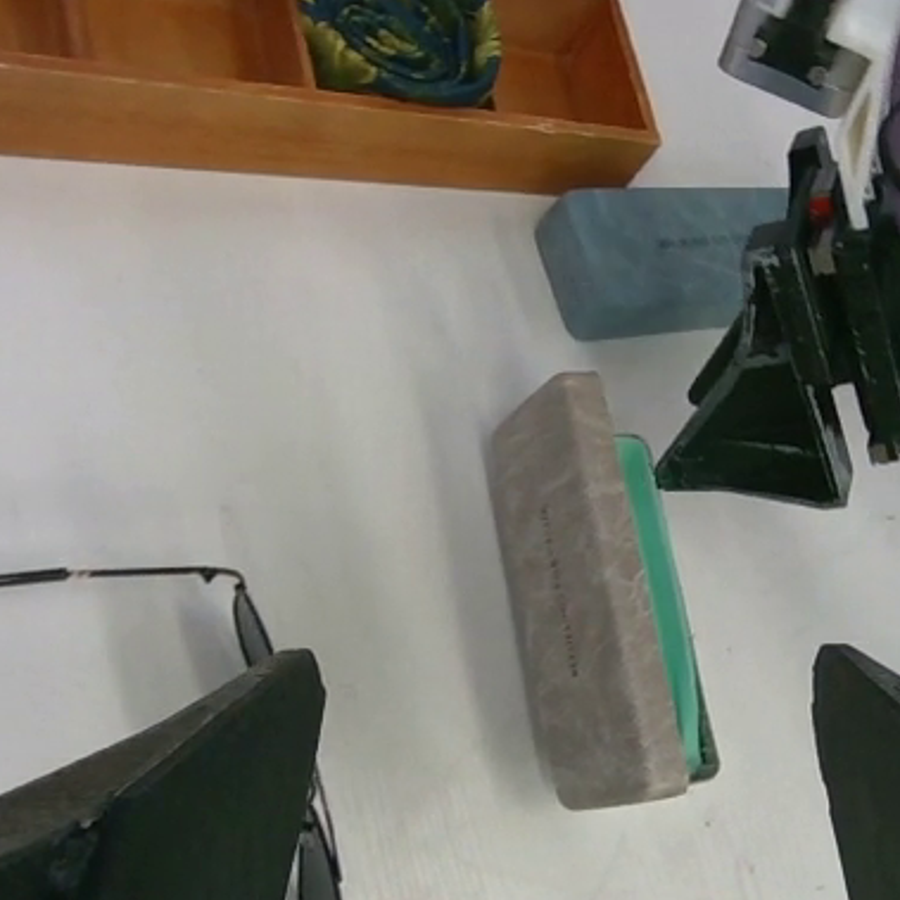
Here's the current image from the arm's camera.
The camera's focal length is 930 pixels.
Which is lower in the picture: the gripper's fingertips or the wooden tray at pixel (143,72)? The gripper's fingertips
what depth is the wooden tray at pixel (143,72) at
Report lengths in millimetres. 339 mm
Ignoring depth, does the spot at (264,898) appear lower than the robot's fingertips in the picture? Yes
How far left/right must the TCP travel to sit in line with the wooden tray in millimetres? Left: 156 mm
